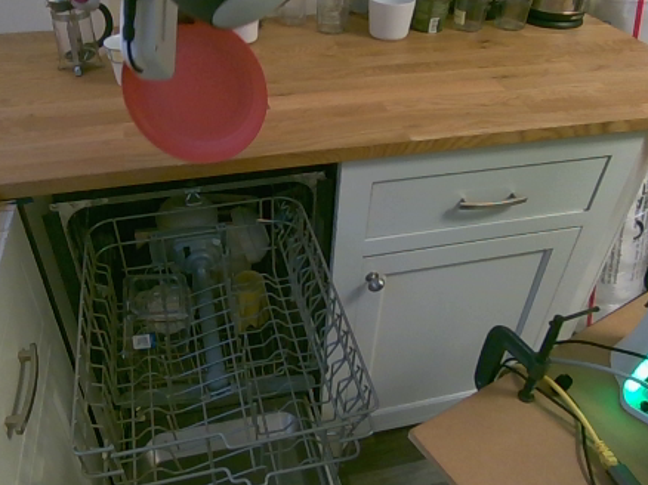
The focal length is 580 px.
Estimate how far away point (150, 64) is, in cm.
58.1
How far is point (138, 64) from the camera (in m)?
0.57
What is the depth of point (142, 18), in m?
0.56
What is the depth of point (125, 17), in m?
0.54
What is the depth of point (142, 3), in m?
0.56
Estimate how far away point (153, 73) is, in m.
0.60
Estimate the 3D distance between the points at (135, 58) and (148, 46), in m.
0.02
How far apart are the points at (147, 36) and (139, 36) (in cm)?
0.7
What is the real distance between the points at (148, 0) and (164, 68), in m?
0.07
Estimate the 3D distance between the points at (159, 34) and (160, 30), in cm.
0.6
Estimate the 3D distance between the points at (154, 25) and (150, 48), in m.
0.02
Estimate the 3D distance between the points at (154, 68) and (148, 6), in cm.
6.1
